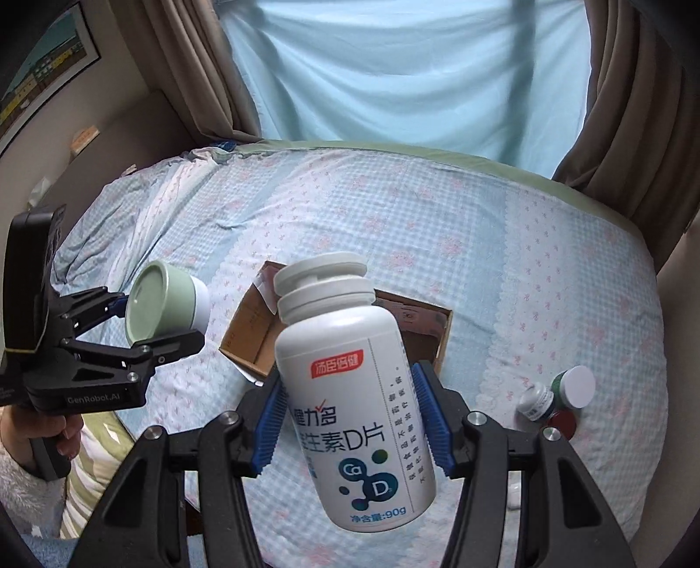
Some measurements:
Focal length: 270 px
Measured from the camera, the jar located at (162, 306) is 14.7 centimeters away.
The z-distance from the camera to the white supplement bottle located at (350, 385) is 7.8 centimeters.
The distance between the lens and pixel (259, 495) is 34.0 centimeters.
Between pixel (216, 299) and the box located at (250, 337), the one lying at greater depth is pixel (216, 299).
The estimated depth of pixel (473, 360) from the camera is 39.9 centimeters.
